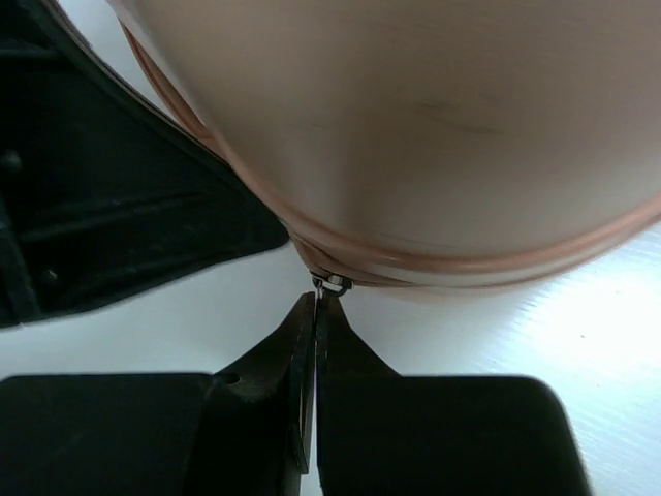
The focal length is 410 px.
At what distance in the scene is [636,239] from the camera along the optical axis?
8.40 inches

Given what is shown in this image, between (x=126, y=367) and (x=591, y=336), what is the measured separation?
0.262 m

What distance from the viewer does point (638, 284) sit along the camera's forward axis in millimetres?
208

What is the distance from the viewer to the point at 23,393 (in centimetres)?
3.3

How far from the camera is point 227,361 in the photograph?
9.31 inches

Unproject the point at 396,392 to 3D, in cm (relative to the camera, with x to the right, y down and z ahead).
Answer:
(0.5, 1.1, 3.3)

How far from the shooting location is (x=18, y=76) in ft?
0.289

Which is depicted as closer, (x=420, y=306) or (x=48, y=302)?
(x=48, y=302)

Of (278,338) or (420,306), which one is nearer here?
(278,338)

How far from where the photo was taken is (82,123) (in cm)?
9.8

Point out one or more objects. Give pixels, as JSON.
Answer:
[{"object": "shell", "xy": [434, 124]}]

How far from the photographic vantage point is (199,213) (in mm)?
122

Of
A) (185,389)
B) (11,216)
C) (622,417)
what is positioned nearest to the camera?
(185,389)

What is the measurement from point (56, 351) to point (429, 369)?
233 mm

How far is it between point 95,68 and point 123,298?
58 mm

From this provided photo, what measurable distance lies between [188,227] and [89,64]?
0.048 meters

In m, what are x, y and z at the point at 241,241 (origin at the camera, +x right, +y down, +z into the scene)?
(-0.030, -0.003, 0.133)

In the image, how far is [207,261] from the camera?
0.417 feet
